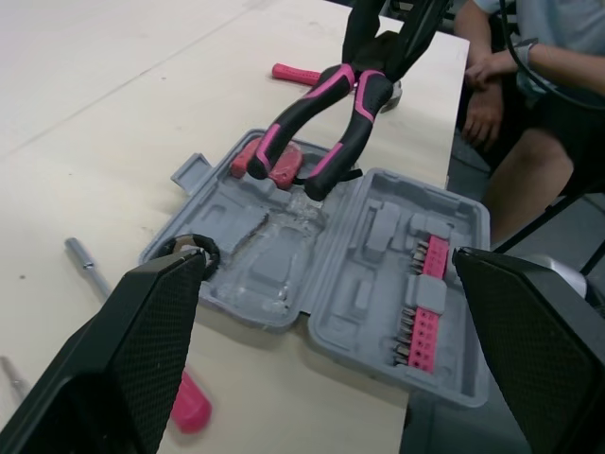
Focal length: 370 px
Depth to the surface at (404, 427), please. around 9.3 in
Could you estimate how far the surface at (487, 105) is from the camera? around 35.7 in
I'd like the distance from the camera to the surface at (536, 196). around 33.7 in
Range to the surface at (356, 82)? around 9.7 in
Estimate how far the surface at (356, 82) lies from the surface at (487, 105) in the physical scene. around 31.9 in
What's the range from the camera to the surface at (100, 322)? around 2.5 in
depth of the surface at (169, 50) around 21.2 in
